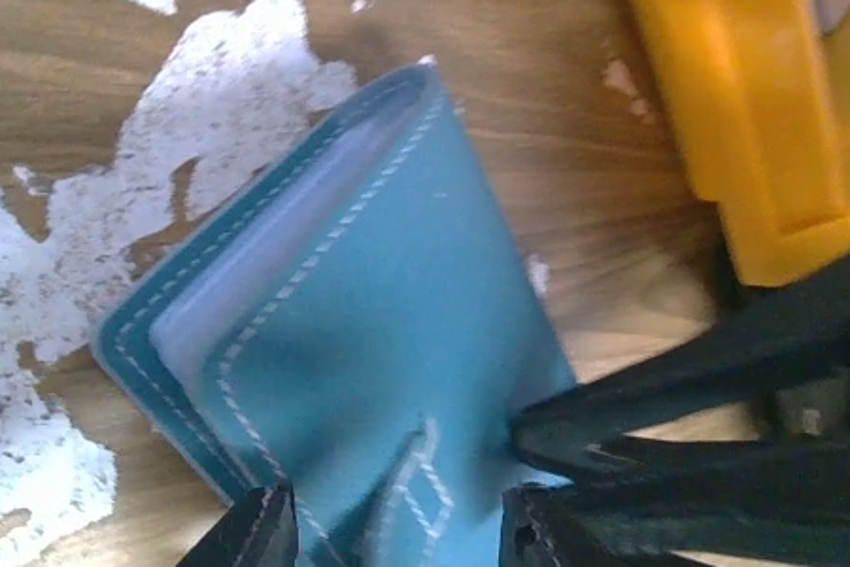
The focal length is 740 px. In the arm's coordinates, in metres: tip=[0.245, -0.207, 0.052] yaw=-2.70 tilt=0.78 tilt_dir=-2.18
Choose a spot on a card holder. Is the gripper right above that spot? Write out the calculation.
Card holder: at (346, 335)
Going straight down, the gripper lands at: (333, 499)
Error right in the picture ≈ 0.004 m
Error up in the picture ≈ 0.024 m
Picture right, in the arm's axes = (cos(yaw), sin(yaw)) = (cos(-2.70), sin(-2.70)) = (-0.904, -0.427)
Picture up, in the arm's axes = (-sin(yaw), cos(yaw)) = (0.427, -0.904)
Move = error right × picture right + error up × picture up = 0.004 × (-0.904, -0.427) + 0.024 × (0.427, -0.904) = (0.007, -0.023) m
Goal = tip + move = (0.245, -0.207) + (0.007, -0.023) = (0.252, -0.230) m
Length of the move = √(0.007² + (-0.023)²) = 0.024 m
Lined up (within 0.02 m)? 0.024 ≥ 0.02, so no
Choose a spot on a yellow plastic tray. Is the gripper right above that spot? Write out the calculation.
Yellow plastic tray: at (824, 144)
Going straight down, the gripper lands at: (333, 499)
Error right in the picture ≈ 0.129 m
Error up in the picture ≈ 0.054 m
Picture right, in the arm's axes = (cos(yaw), sin(yaw)) = (cos(-2.70), sin(-2.70)) = (-0.904, -0.427)
Picture up, in the arm's axes = (-sin(yaw), cos(yaw)) = (0.427, -0.904)
Move = error right × picture right + error up × picture up = 0.129 × (-0.904, -0.427) + 0.054 × (0.427, -0.904) = (-0.094, -0.104) m
Goal = tip + move = (0.245, -0.207) + (-0.094, -0.104) = (0.151, -0.311) m
Length of the move = √((-0.094)² + (-0.104)²) = 0.140 m
Lined up (within 0.02 m)? 0.140 ≥ 0.02, so no
